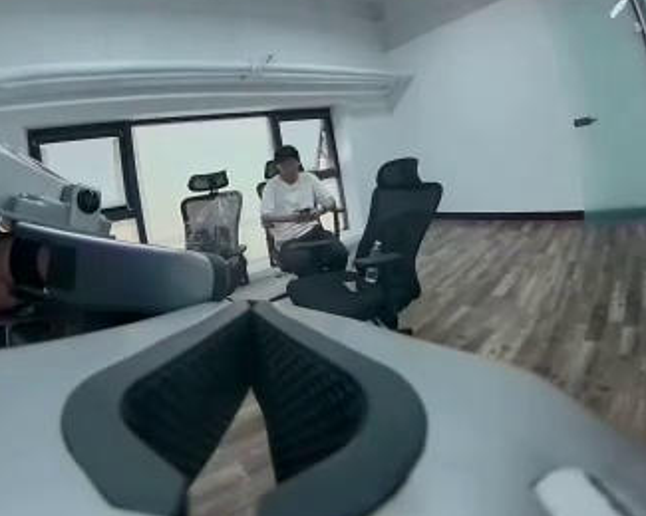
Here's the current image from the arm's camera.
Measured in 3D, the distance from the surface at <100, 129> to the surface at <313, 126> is 9 feet.
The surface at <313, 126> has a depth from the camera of 13 feet.
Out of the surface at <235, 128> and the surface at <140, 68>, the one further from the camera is the surface at <235, 128>.
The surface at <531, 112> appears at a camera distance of 9 feet.
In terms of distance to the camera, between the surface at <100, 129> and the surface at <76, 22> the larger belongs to the surface at <100, 129>.
